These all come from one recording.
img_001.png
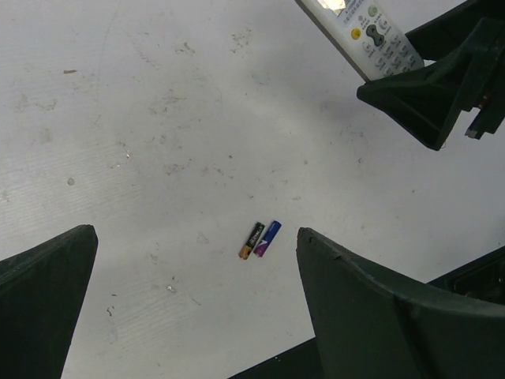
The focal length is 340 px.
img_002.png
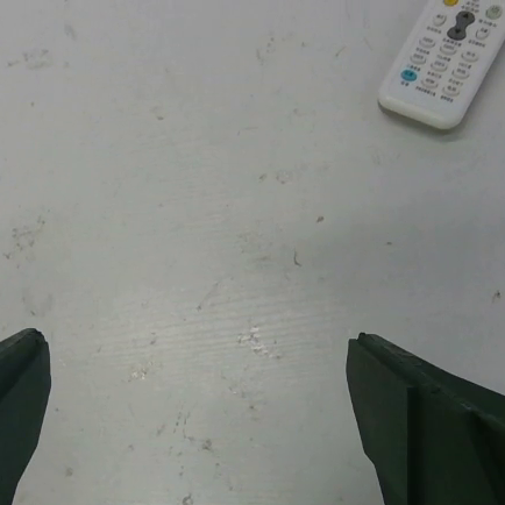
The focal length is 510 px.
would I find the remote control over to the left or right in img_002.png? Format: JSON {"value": "right"}
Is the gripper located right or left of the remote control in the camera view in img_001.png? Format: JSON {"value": "left"}
